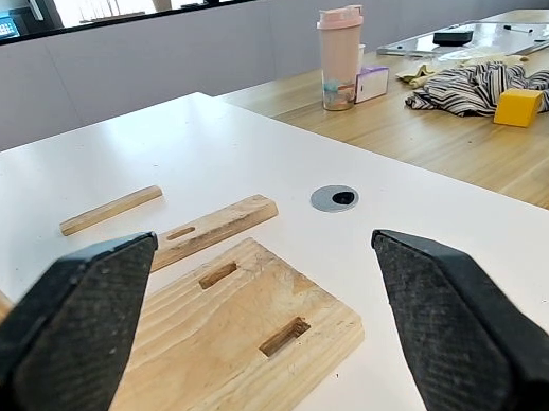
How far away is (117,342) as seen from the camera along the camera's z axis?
0.072 meters

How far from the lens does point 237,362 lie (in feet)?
0.626

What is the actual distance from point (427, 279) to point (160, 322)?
20.8 cm

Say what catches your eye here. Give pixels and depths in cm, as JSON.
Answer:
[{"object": "spare crossbar", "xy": [110, 209], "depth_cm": 43.2}]

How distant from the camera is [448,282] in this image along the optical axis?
0.064 m

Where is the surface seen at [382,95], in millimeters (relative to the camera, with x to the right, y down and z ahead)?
(236, -240, 749)

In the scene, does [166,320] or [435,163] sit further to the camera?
[435,163]

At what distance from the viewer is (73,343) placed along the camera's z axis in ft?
0.191

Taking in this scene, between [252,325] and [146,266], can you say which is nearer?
[146,266]

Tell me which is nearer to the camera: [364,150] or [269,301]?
[269,301]

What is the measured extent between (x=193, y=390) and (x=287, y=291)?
0.305ft

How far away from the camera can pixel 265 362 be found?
18.9cm

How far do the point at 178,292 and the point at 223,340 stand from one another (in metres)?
0.065

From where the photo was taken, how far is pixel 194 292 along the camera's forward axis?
24.9 centimetres

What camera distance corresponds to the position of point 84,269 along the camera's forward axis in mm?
63

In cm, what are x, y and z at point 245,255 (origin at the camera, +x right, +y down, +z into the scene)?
(-2.6, 4.5, 28.1)

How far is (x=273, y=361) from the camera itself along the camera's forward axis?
189 millimetres

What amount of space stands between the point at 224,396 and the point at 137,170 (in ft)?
1.556
